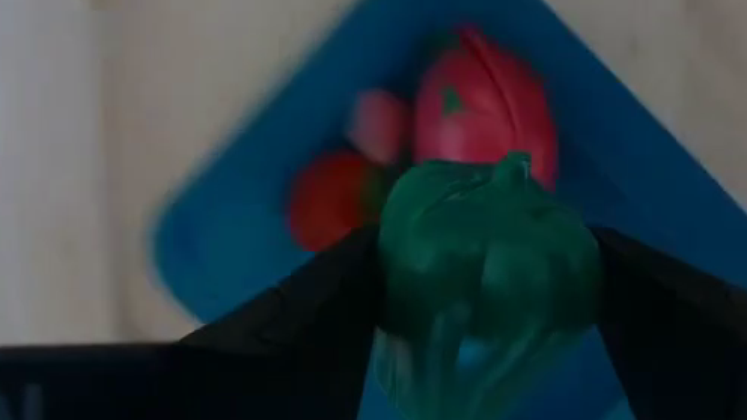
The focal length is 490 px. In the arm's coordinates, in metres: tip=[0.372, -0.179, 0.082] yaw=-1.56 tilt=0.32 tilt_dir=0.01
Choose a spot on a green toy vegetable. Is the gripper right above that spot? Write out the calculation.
Green toy vegetable: pixel (484, 259)
Where the gripper would land: (483, 250)
Offset right in the image ≈ -0.002 m
Offset up in the image ≈ 0.003 m
Image right, in the arm's axes = (cos(yaw), sin(yaw)) = (cos(-1.56), sin(-1.56)) = (0.011, -1.000)
Image up, in the arm's axes = (-sin(yaw), cos(yaw)) = (1.000, 0.011)
Move = offset right · image right + offset up · image up = -0.002 · (0.011, -1.000) + 0.003 · (1.000, 0.011) = (0.003, 0.002) m
Target = tip + move = (0.372, -0.179) + (0.003, 0.002) = (0.375, -0.177) m
Length of the move = √(0.003² + 0.002²) = 0.004 m
Lined up (within 0.02 m)? 0.004 < 0.02, so yes
